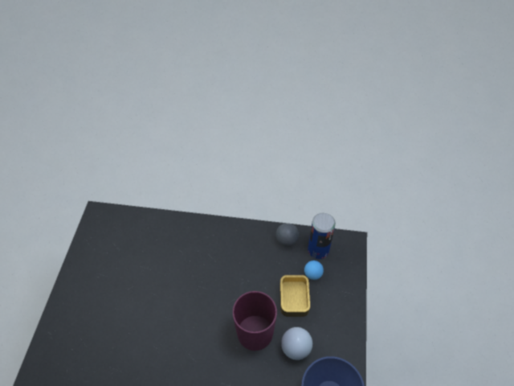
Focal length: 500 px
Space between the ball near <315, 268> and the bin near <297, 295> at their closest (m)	0.007
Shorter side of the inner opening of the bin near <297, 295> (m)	0.056
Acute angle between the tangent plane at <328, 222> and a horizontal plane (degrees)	0
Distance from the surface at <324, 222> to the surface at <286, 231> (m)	0.115
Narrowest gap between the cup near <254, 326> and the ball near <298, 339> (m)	0.021
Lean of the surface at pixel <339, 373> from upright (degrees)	36
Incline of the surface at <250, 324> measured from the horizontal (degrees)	0
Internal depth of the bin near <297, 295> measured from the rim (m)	0.026
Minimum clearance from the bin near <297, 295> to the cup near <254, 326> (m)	0.034
